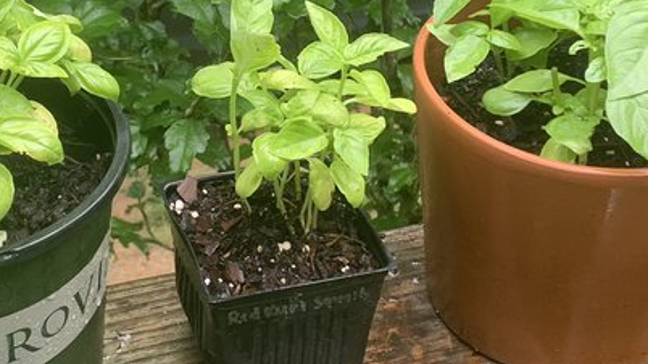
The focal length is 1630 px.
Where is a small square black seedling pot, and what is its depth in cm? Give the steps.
Pixel: (281, 322)
Edge pixels: (184, 311), (369, 332)
Apparent size = √((369 − 184)² + (332 − 311)²) = 186 px
True size ≈ 8.3 cm
Depth = focal length × true size / apparent size = 1630 × 8.3 / 186 = 72.7 cm
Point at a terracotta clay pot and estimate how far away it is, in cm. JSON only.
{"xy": [571, 235], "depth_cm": 69.8}
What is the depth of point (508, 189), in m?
0.704
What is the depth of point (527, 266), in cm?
72.3
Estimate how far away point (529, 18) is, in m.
0.716
